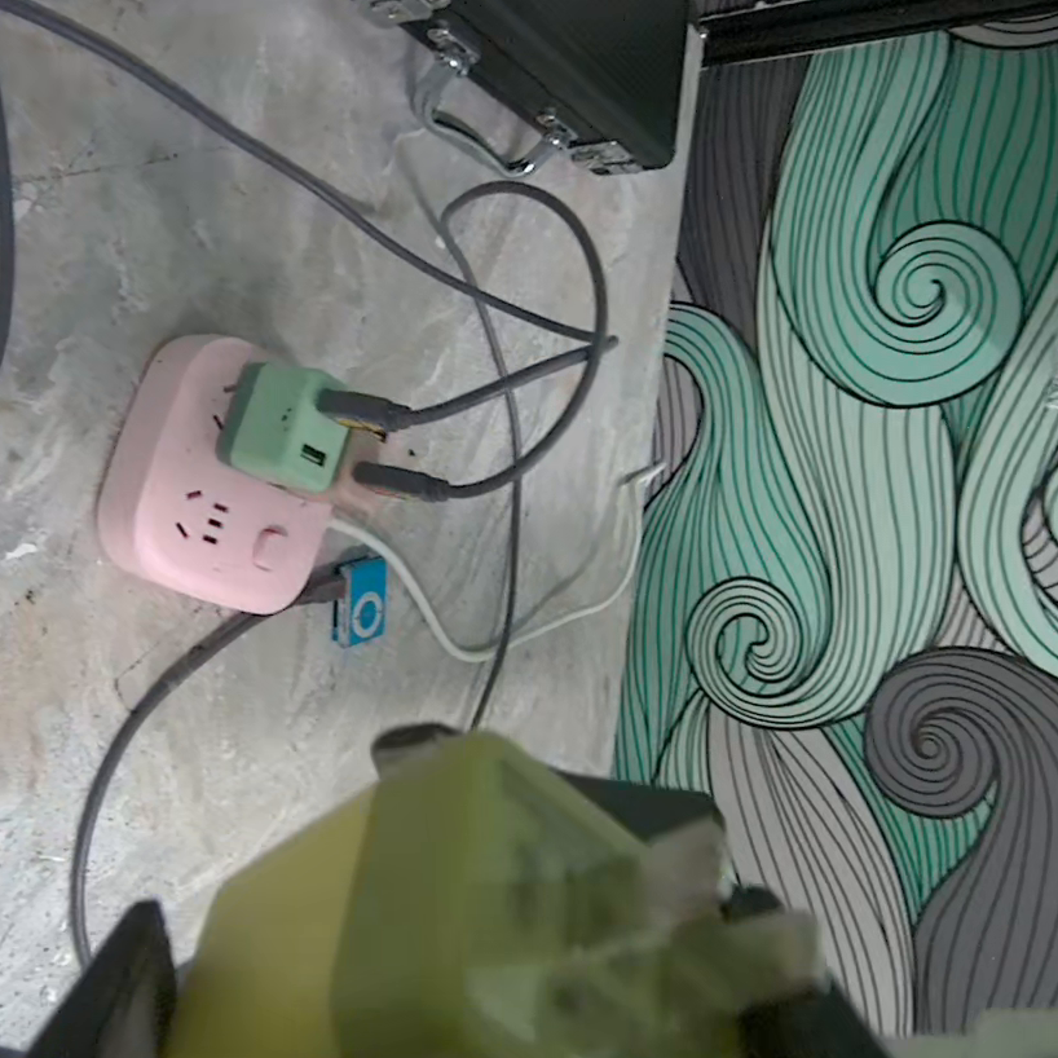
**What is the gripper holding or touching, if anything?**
It seems to have a blurry yellow-green blocky object right at its jaws, though the blur makes it hard to say what it is.

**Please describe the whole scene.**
A pink power strip with a green adapter and dark cables plugged in sits on a mottled grey surface, with a small blue device next to it. A black case with a metal handle is at the top, and a surface with green and grey swirls fills the right side. A blurry yellow-green object and dark gripper parts are close to the camera at the bottom.

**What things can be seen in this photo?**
There is a pink power strip with a green plug-in adapter, several dark cables, a white cord, a small blue clip-on device, a black case with a metal handle, a swirl-patterned surface and a blurry yellow-green object up close.

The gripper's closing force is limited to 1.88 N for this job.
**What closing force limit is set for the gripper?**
1.88 N

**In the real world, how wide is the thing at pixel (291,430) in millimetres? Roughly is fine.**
49

